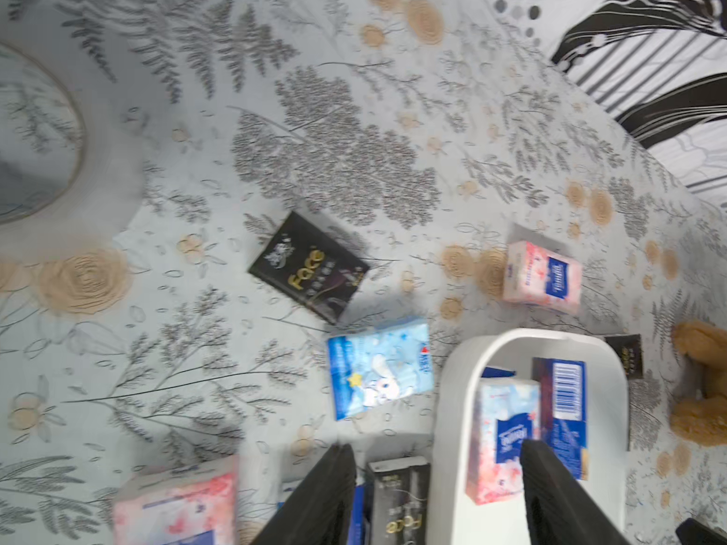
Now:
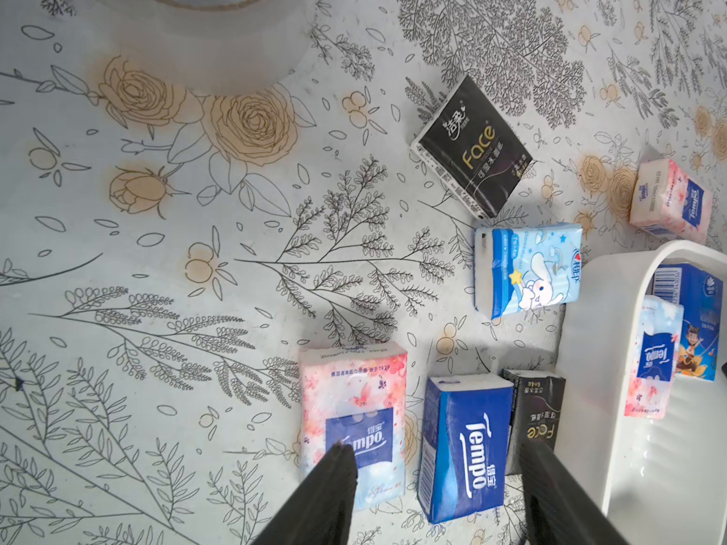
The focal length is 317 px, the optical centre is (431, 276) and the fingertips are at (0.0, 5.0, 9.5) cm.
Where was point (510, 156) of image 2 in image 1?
[346, 270]
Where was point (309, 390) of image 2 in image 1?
[118, 526]
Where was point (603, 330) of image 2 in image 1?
[450, 419]
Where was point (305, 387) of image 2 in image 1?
[115, 523]
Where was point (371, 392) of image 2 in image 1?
[188, 518]
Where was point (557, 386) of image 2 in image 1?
[423, 474]
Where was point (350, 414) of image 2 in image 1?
[164, 544]
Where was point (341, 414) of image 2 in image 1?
out of view
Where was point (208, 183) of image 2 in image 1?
[36, 338]
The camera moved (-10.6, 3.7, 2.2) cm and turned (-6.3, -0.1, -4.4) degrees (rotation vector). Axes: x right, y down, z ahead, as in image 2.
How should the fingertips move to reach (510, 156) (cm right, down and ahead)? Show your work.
Match in image 1: (346, 270)
Lens distortion: small
Corrected for the turn = (346, 270) rotated by (6.3, 0.1, 4.4) degrees = (348, 228)
Parallax in x = 348 - 510 = -162 px
Pixels from centre = 348 - 431 = -83 px
Depth = (focal length * move right - pixels from centre * move ahead) / parallax = (317 * (-10.6) - (-83) * 2.2) / (-162) = (-3360.2 - (-182.6)) / (-162) = -3177.6 / (-162) = 19.6 cm
Right of the camera ~ 4.9 cm
Down from the camera ~ -6.9 cm
Offset = (right, down, depth) - fingertips = (4.9, -6.9, 19.6) - (0.0, 5.0, 9.5) = (4.9, -11.9, 10.1) cm
Would the fingertips close on that exact spot? no
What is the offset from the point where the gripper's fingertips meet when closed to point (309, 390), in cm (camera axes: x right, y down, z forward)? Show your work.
Match in image 1: (118, 526)
Lens distortion: small
Corrected for the turn = (118, 526) rotated by (6.3, 0.1, 4.4) degrees = (126, 451)
Parallax in x = 126 - 309 = -183 px
Pixels from centre = 126 - 431 = -305 px
Depth = (focal length * move right - pixels from centre * move ahead) / parallax = (317 * (-10.6) - (-305) * 2.2) / (-183) = (-3360.2 - (-671)) / (-183) = -2689.2 / (-183) = 14.7 cm
Right of the camera ~ -5.7 cm
Down from the camera ~ 5.0 cm
Offset = (right, down, depth) - fingertips = (-5.7, 5.0, 14.7) - (0.0, 5.0, 9.5) = (-5.7, 0.0, 5.2) cm
Would the fingertips close on that exact spot? no
